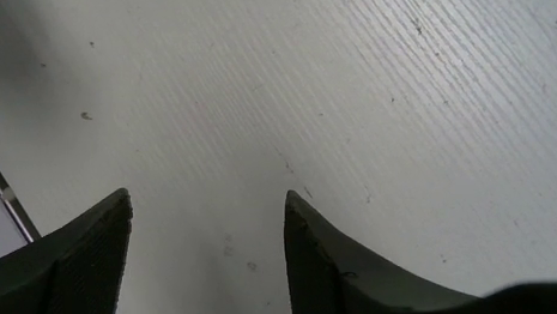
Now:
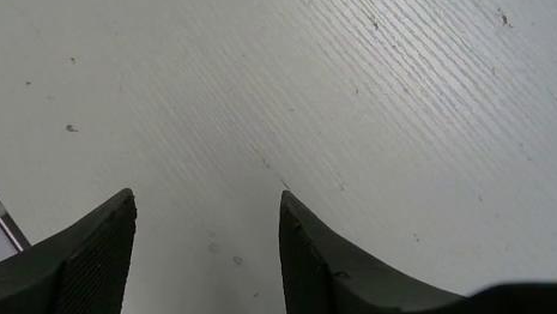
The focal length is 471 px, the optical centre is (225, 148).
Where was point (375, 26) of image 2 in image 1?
[418, 31]
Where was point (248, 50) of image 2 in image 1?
[279, 47]
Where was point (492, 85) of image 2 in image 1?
[541, 104]
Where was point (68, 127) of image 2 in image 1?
[83, 114]
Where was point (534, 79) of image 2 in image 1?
out of view
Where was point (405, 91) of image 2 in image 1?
[445, 103]
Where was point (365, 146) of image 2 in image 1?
[397, 159]
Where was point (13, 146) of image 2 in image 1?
[25, 130]
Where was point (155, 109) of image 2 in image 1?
[175, 102]
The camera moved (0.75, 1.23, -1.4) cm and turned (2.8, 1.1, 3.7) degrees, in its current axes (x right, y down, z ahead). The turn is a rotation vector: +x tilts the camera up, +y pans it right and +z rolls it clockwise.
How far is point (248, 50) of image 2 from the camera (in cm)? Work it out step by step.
Same point in image 1: (279, 47)
Lens distortion: small
Without the rotation = (279, 47) rotated by (-2.8, -1.1, -3.7) degrees = (264, 68)
Disparity in y = 68 - 50 = 18 px
Pixels from centre = 68 - 148 = -80 px
Depth = (focal length * move down - pixels from centre * move ahead) / disparity = (471 * 1.23 - (-80) * (-1.4)) / 18 = (579.33 - 112) / 18 = 467.33 / 18 = 26.0 cm
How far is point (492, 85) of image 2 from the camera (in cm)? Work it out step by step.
Same point in image 1: (541, 104)
Lens distortion: small
Without the rotation = (541, 104) rotated by (-2.8, -1.1, -3.7) degrees = (524, 108)
Disparity in x = 524 - 492 = 32 px
Pixels from centre = 524 - 225 = 299 px
Depth = (focal length * move right - pixels from centre * move ahead) / disparity = (471 * 0.75 - 299 * (-1.4)) / 32 = (353.25 - (-418.6)) / 32 = 771.85 / 32 = 24.1 cm
